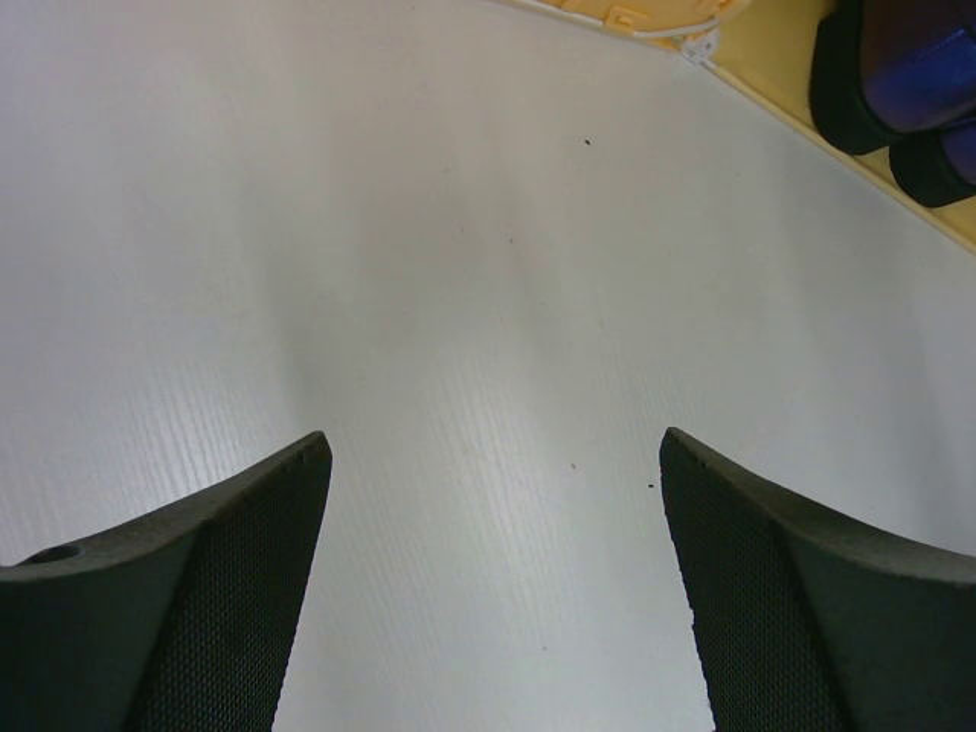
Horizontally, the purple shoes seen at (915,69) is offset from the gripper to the right.
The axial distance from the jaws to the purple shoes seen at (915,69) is twenty-eight centimetres.
